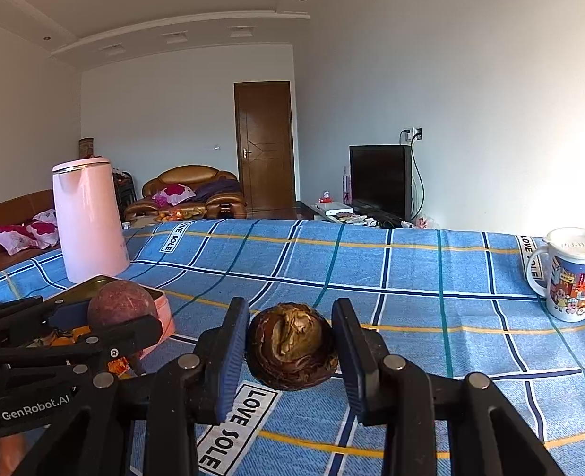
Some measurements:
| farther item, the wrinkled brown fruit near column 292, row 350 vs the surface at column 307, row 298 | The surface at column 307, row 298 |
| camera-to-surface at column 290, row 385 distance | 10.3 cm |
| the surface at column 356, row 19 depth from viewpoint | 193.1 cm |
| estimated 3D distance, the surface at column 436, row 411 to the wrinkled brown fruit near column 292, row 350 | 5.7 cm |
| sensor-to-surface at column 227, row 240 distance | 49.4 cm |
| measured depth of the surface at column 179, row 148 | 395.5 cm |
